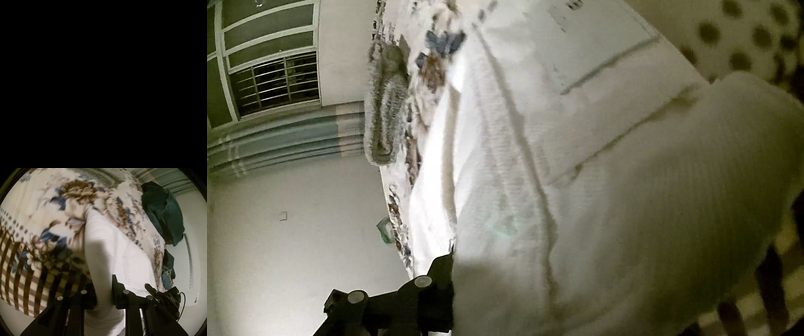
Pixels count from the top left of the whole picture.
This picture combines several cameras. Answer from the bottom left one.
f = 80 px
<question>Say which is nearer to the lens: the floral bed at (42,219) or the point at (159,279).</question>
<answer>The floral bed at (42,219)</answer>
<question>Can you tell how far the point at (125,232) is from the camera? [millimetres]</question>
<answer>Around 291 millimetres</answer>
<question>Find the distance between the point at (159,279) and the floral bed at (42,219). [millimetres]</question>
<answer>Around 686 millimetres</answer>
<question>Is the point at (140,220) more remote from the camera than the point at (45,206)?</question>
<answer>Yes</answer>
